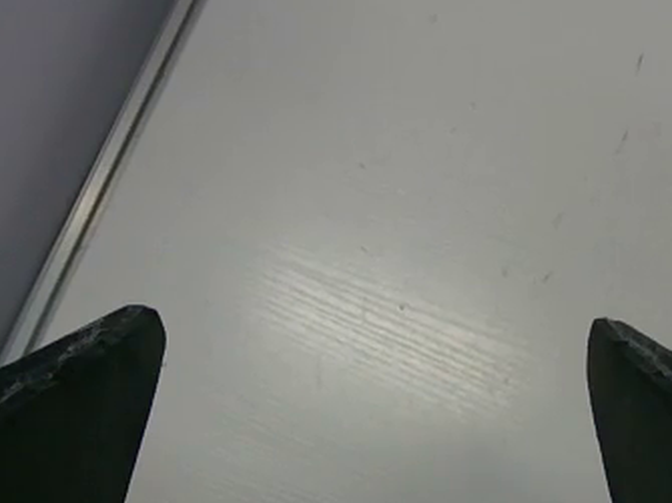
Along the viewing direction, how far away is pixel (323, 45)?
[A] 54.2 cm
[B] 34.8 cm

[A]

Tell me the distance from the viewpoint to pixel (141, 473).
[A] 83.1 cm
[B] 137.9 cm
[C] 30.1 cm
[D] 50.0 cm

[D]

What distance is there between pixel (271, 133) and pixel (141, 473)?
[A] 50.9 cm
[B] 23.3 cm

[B]

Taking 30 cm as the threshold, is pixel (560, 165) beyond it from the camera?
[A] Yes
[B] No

[A]

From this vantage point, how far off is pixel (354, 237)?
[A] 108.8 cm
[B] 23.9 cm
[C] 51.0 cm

[C]

